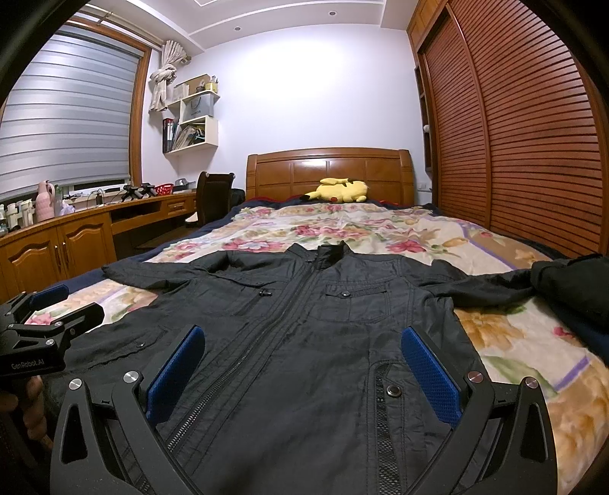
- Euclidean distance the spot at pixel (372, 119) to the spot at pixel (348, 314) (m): 1.9
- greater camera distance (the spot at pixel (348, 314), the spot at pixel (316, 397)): spot at pixel (348, 314)
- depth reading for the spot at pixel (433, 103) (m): 1.3
